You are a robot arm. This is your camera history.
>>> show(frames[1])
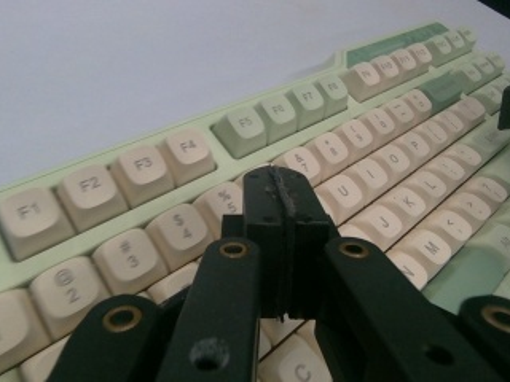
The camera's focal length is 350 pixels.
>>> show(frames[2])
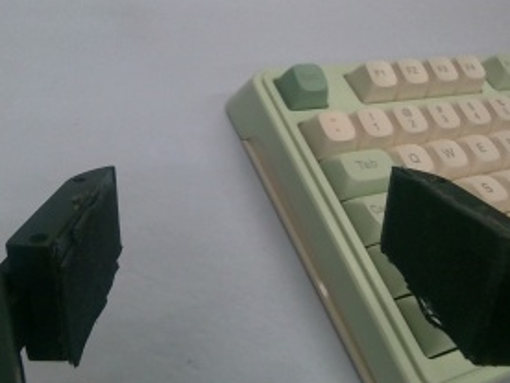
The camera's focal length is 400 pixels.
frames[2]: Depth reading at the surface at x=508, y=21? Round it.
about 14 in
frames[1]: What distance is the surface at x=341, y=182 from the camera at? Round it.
about 6 in
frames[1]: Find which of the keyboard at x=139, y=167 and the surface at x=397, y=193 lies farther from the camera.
the surface at x=397, y=193
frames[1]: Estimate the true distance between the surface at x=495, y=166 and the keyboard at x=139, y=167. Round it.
about 7 in
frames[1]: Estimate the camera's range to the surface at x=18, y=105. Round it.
about 7 in
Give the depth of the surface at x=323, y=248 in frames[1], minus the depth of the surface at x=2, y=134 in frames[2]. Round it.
-3 in
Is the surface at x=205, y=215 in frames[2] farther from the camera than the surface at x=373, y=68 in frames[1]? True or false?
false
